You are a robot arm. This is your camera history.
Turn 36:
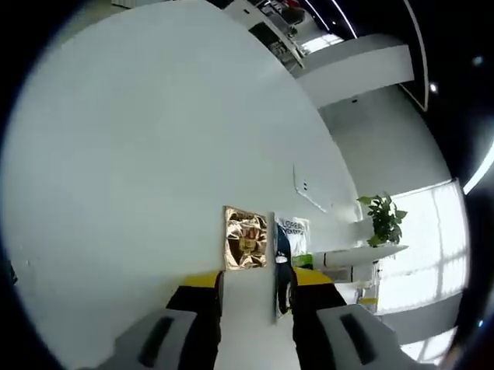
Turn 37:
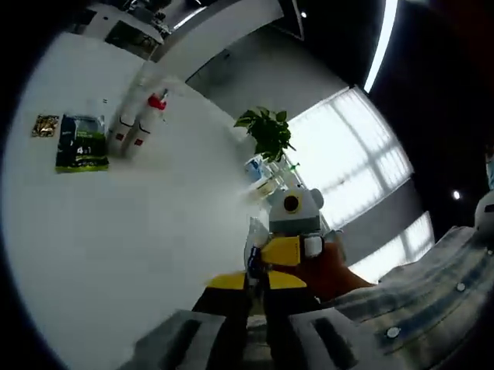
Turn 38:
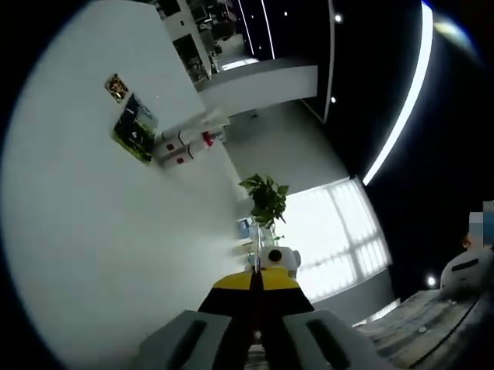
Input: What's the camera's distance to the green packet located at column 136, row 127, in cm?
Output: 27.3 centimetres
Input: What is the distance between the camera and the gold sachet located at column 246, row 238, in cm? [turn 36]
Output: 16.3 centimetres
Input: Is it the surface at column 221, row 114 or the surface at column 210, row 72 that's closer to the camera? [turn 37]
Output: the surface at column 221, row 114
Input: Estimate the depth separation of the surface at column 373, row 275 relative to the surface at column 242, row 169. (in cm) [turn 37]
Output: 91.2 centimetres
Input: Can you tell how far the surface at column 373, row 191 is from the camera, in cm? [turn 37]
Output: 188.4 centimetres
